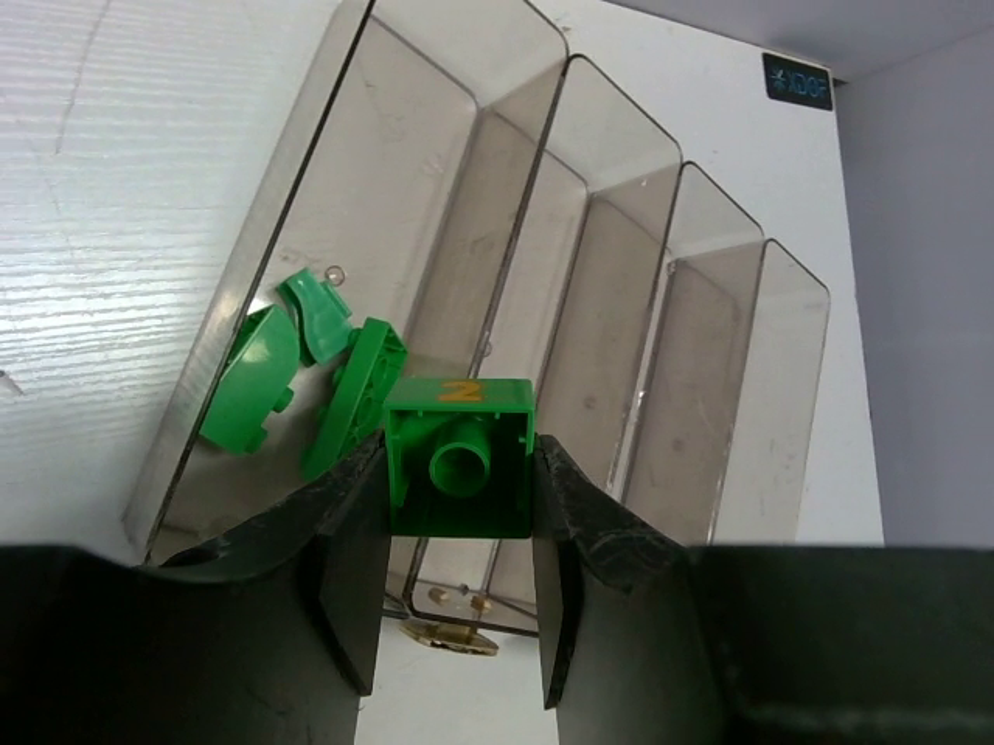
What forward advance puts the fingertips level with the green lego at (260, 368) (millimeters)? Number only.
44
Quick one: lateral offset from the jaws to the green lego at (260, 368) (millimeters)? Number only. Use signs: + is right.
-67
